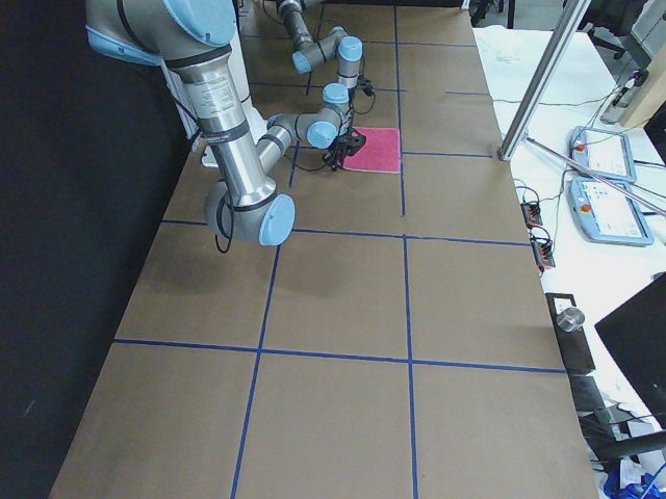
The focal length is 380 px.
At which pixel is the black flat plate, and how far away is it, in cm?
(574, 346), 106.6 cm
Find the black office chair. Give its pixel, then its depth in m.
(618, 17), 2.982 m
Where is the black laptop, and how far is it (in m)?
(635, 334), 0.882 m
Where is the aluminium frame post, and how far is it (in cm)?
(541, 90), 118.9 cm
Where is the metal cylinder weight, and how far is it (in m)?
(569, 319), 1.080 m
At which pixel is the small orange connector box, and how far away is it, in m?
(531, 210), 1.379 m
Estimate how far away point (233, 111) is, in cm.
70.5
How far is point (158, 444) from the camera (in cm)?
89.4
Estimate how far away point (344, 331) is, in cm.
105.5
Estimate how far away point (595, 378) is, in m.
1.06
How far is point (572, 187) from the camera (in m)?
1.47
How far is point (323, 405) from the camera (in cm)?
94.1
